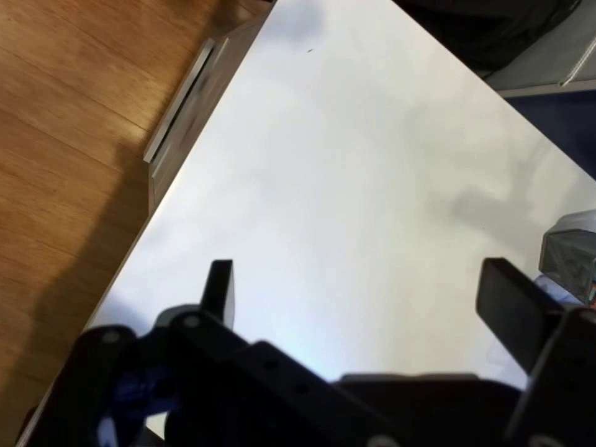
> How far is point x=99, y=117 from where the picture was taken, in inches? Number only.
46.8
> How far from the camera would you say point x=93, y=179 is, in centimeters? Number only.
123.1
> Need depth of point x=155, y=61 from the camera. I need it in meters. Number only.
1.191
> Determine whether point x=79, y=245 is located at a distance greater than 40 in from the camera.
yep
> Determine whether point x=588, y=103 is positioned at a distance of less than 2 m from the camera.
yep
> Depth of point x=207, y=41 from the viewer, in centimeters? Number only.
109.5
